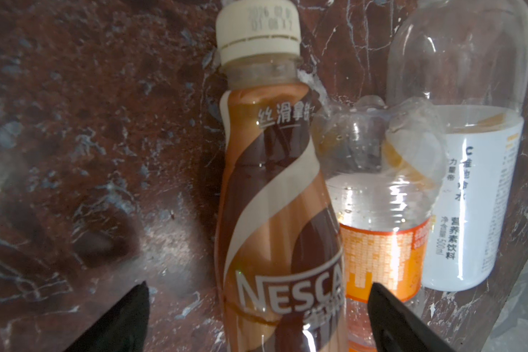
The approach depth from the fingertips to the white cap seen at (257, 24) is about 30 millimetres.
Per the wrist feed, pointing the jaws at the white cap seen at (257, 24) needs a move up.
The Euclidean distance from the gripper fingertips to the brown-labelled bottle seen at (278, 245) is 26 millimetres.
